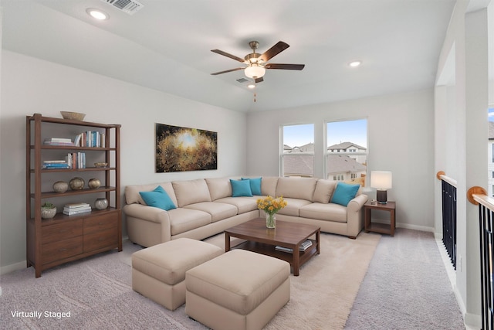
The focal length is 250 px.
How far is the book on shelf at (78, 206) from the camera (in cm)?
324.1
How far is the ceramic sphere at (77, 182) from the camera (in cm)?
324.2
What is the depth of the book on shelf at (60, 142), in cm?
302.7
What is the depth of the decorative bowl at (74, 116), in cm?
315.4
